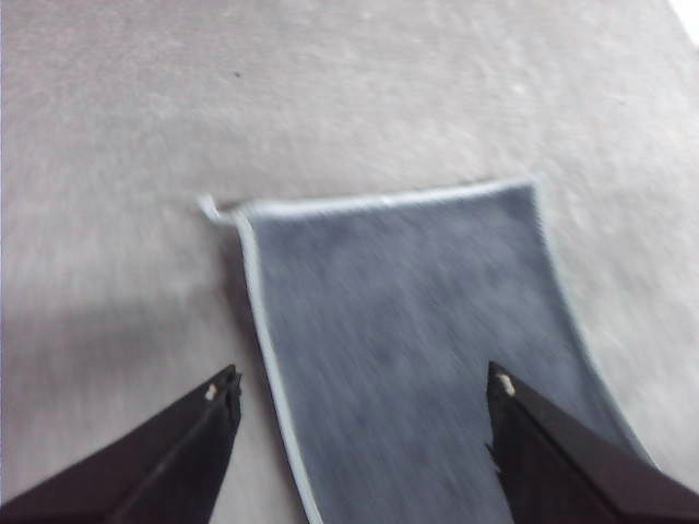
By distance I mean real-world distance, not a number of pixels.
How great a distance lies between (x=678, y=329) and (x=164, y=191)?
44.0 centimetres

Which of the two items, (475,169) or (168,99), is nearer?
(168,99)

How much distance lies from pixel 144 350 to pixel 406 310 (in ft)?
0.451

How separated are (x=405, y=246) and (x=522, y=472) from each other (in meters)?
0.203

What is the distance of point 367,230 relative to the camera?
0.283 metres

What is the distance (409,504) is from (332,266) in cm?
12.0

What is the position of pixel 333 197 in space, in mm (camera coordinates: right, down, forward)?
(-17, -36, 279)

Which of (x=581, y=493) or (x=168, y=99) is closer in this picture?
(x=581, y=493)

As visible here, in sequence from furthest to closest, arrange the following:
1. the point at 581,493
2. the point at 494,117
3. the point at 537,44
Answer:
the point at 537,44 > the point at 494,117 > the point at 581,493

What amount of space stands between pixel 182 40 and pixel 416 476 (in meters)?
0.252

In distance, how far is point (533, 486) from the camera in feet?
0.312

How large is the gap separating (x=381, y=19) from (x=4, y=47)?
0.245 meters

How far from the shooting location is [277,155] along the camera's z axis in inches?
10.56

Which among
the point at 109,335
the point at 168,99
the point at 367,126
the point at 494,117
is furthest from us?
the point at 494,117

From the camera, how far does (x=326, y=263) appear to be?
0.852 feet

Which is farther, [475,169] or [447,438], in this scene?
[475,169]

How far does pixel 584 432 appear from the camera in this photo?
9.0 cm

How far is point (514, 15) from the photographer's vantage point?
1.624 ft

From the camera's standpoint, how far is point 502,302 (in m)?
0.324

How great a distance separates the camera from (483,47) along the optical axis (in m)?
0.436

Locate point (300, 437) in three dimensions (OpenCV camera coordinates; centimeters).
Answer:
(-2.7, 7.7, 21.8)

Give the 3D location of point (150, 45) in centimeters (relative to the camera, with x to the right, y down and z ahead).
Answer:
(-10.7, -10.8, 25.0)

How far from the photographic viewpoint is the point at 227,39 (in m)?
0.280
